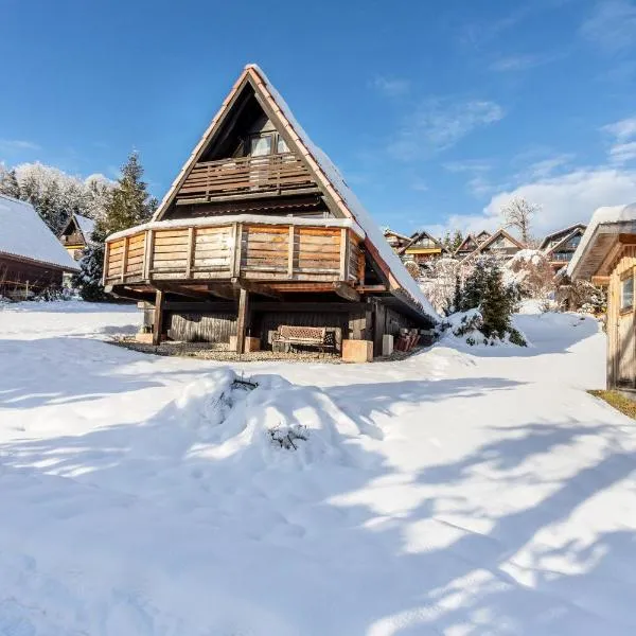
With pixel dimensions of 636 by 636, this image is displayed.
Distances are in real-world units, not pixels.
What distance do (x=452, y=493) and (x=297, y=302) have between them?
1001cm

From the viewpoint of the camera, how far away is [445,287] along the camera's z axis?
102ft

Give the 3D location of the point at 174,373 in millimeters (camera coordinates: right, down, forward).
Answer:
(-2604, 1009, 8070)

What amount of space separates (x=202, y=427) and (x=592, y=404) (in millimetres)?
5948

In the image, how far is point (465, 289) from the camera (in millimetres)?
22578

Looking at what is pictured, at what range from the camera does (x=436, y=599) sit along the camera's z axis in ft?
7.86

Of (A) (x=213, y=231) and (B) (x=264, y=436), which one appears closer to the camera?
(B) (x=264, y=436)

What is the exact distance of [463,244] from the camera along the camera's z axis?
5572 cm

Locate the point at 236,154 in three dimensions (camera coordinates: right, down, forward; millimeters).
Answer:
(-2689, -5430, 14758)

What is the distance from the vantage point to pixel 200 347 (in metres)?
12.9

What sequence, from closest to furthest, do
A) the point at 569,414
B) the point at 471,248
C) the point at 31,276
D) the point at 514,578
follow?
the point at 514,578, the point at 569,414, the point at 31,276, the point at 471,248

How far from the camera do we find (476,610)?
231cm

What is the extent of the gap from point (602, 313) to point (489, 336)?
1412 centimetres

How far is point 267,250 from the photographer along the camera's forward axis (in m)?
10.9

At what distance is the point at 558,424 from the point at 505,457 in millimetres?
1485

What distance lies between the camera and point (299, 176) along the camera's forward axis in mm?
12859

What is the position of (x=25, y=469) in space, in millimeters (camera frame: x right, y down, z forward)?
(-2578, 1334, 3930)

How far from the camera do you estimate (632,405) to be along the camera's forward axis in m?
7.60

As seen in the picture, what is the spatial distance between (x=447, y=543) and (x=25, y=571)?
2.55m

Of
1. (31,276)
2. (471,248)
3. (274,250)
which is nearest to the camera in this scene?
(274,250)

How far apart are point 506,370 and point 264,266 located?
6541 millimetres

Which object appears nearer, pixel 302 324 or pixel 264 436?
pixel 264 436

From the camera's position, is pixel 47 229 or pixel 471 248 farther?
pixel 471 248
